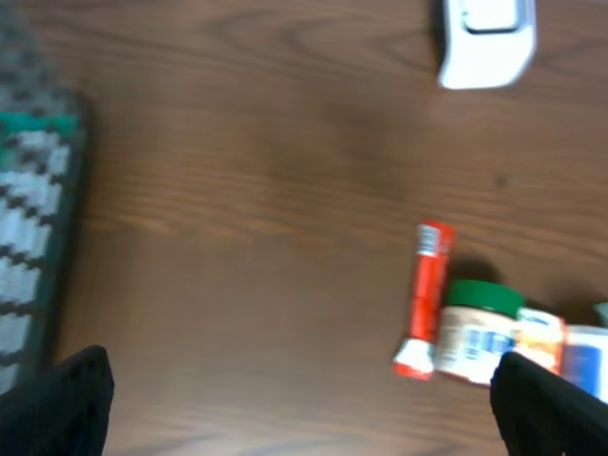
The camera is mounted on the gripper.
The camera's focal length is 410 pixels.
> Give the depth of pixel 124,77 relative to the camera. Roughly is fine.
47cm
> Nearer to camera: pixel 345,424, or pixel 525,435?
pixel 525,435
> Is the gap between the camera and pixel 161,186 smaller than 29cm? (Y/N)
N
